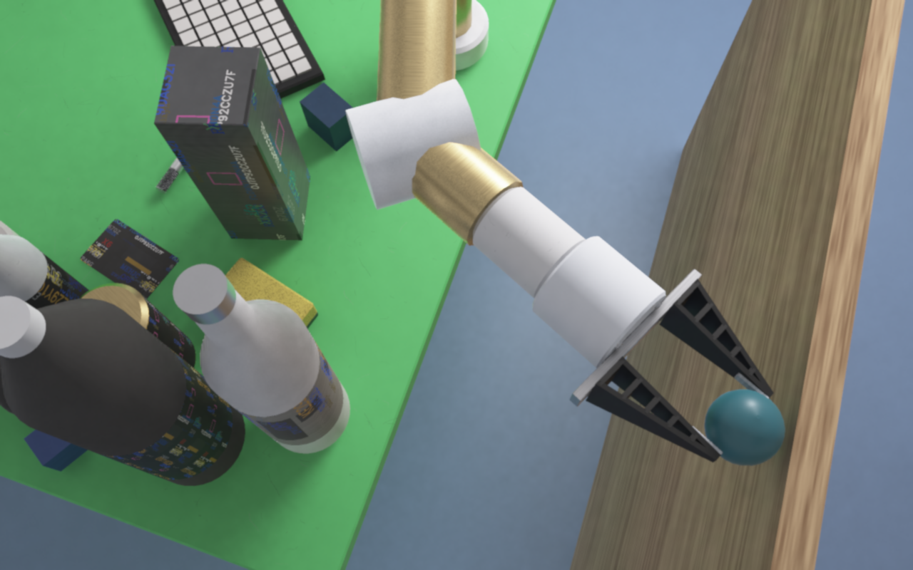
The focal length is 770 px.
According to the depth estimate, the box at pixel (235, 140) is 602 millimetres from the camera.
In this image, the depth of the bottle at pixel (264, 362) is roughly 495 millimetres.
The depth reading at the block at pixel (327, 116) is 772 millimetres.
